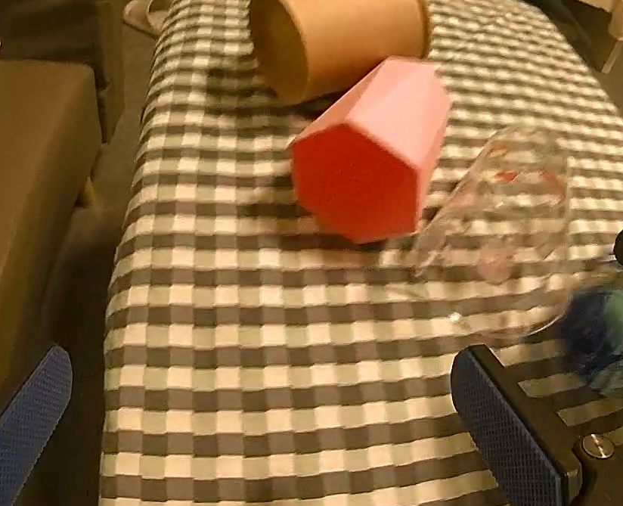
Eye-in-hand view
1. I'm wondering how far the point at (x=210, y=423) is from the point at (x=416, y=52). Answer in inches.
9.1 in.
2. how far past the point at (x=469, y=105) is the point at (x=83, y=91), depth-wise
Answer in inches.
11.3 in.
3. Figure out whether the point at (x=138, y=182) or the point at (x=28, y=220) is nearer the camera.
The point at (x=138, y=182).
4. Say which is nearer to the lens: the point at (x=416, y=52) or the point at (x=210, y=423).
The point at (x=210, y=423).
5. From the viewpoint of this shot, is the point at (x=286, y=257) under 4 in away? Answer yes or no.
No.
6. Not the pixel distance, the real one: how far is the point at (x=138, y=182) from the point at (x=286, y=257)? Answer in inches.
3.5 in.
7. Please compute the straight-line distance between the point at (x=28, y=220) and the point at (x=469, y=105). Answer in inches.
18.9 in.
